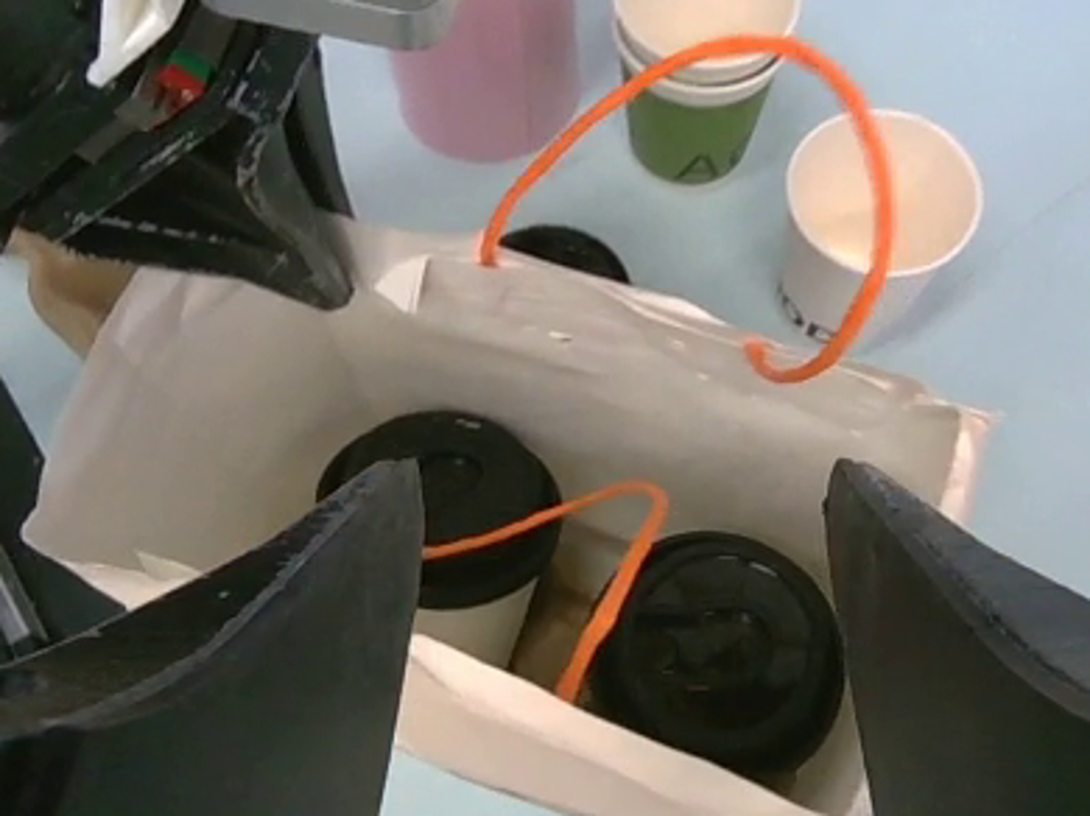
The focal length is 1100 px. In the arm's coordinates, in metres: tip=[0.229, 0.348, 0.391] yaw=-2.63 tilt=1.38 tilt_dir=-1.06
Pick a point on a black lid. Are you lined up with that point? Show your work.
Black lid: pixel (484, 482)
Where the gripper would land if lowered vertically: (621, 806)
Gap right in the picture ≈ -0.050 m
Gap up in the picture ≈ 0.096 m
Picture right, in the arm's axes = (cos(yaw), sin(yaw)) = (cos(-2.63), sin(-2.63)) = (-0.872, -0.490)
Picture up, in the arm's axes = (-sin(yaw), cos(yaw)) = (0.490, -0.872)
Move = gap right * picture right + gap up * picture up = -0.050 * (-0.872, -0.490) + 0.096 * (0.490, -0.872) = (0.091, -0.059) m
Target = tip + move = (0.229, 0.348) + (0.091, -0.059) = (0.320, 0.289) m
Length of the move = sqrt(0.091^2 + (-0.059)^2) = 0.108 m
Lined up (within 0.02 m)? 0.108 >= 0.02, so no
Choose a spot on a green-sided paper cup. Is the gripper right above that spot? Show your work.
Green-sided paper cup: pixel (688, 129)
Where the gripper would land if lowered vertically: (621, 806)
Gap right in the picture ≈ 0.032 m
Gap up in the picture ≈ 0.309 m
Picture right, in the arm's axes = (cos(yaw), sin(yaw)) = (cos(-2.63), sin(-2.63)) = (-0.872, -0.490)
Picture up, in the arm's axes = (-sin(yaw), cos(yaw)) = (0.490, -0.872)
Move = gap right * picture right + gap up * picture up = 0.032 * (-0.872, -0.490) + 0.309 * (0.490, -0.872) = (0.124, -0.285) m
Target = tip + move = (0.229, 0.348) + (0.124, -0.285) = (0.353, 0.063) m
Length of the move = sqrt(0.124^2 + (-0.285)^2) = 0.311 m
Lined up (within 0.02 m)? 0.311 >= 0.02, so no
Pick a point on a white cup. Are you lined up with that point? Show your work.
White cup: pixel (937, 188)
Where the gripper would land if lowered vertically: (621, 806)
Gap right in the picture ≈ 0.146 m
Gap up in the picture ≈ 0.258 m
Picture right, in the arm's axes = (cos(yaw), sin(yaw)) = (cos(-2.63), sin(-2.63)) = (-0.872, -0.490)
Picture up, in the arm's axes = (-sin(yaw), cos(yaw)) = (0.490, -0.872)
Move = gap right * picture right + gap up * picture up = 0.146 * (-0.872, -0.490) + 0.258 * (0.490, -0.872) = (-0.001, -0.297) m
Target = tip + move = (0.229, 0.348) + (-0.001, -0.297) = (0.228, 0.051) m
Length of the move = sqrt((-0.001)^2 + (-0.297)^2) = 0.297 m
Lined up (within 0.02 m)? 0.297 >= 0.02, so no
